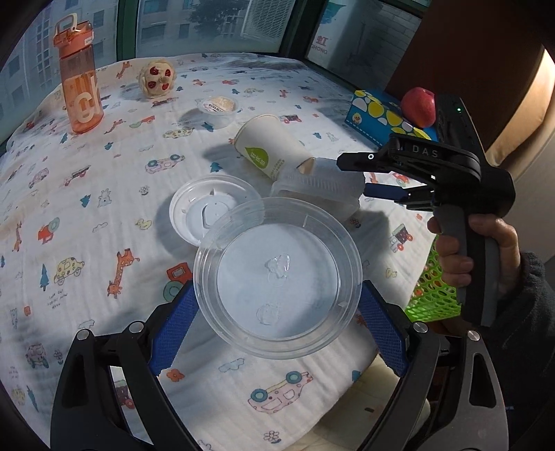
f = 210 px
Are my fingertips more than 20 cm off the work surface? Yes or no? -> No
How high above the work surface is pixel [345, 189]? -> Approximately 4.8 cm
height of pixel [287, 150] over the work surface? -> Approximately 4.8 cm
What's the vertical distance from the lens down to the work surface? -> Approximately 18.5 cm
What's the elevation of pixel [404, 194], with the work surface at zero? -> Approximately 5.7 cm
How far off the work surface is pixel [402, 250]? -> Approximately 0.0 cm
